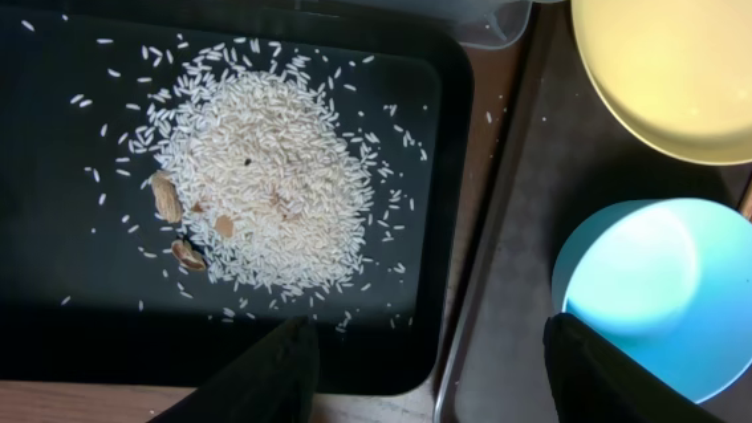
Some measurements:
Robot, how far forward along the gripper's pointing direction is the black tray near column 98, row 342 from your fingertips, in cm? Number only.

10.4

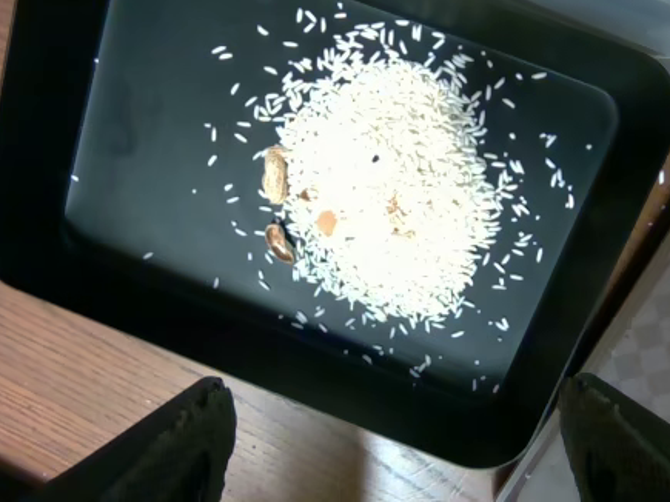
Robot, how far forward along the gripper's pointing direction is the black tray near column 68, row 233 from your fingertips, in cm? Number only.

16.8

